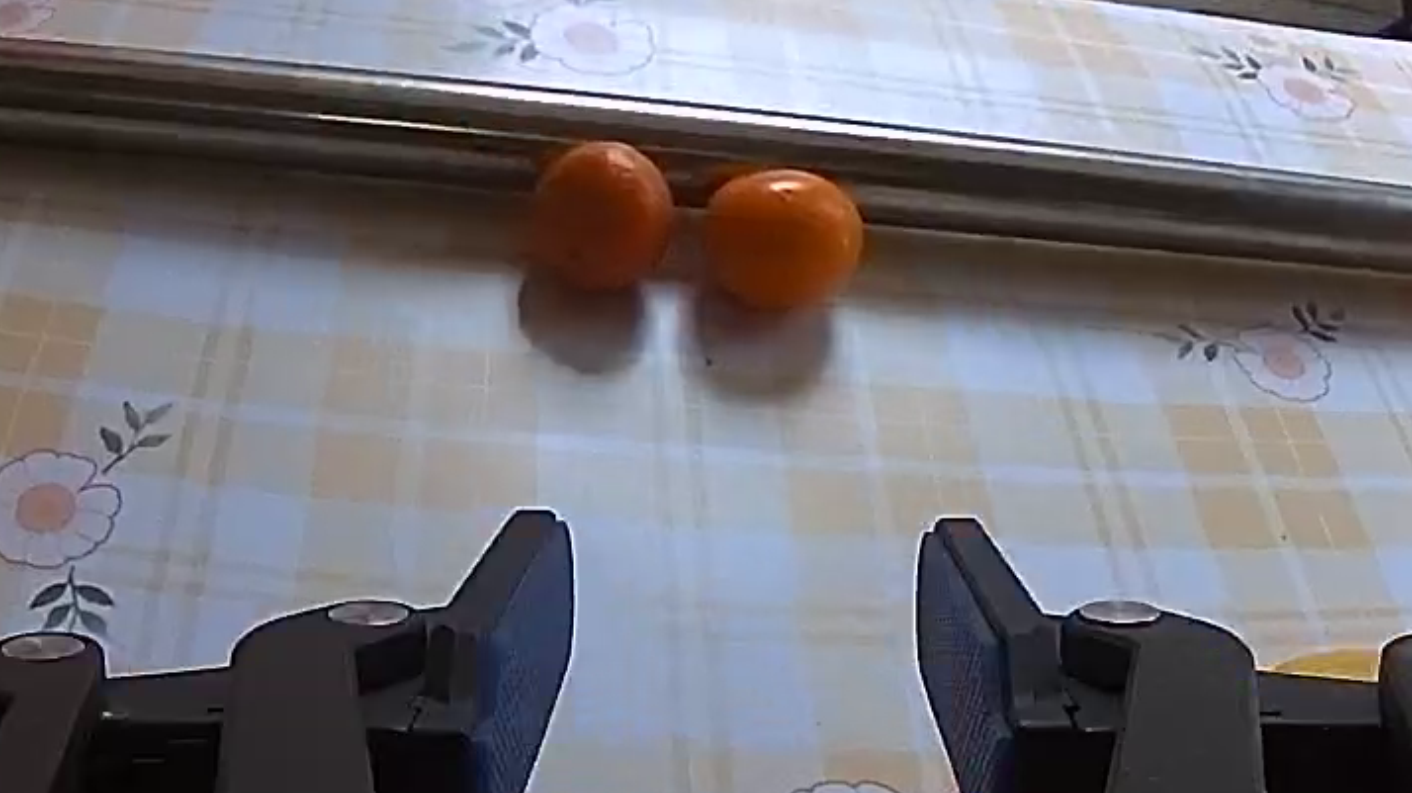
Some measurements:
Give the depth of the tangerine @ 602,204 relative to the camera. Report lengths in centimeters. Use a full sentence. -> Measured from the camera, the tangerine @ 602,204 is 35.6 centimeters away.
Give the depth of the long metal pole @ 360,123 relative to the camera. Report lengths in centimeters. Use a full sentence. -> Measured from the camera, the long metal pole @ 360,123 is 37.1 centimeters away.
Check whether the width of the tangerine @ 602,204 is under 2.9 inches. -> yes
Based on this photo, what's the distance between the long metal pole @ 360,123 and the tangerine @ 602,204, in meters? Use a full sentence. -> Taking depth into account, the long metal pole @ 360,123 and the tangerine @ 602,204 are 0.069 meters apart.
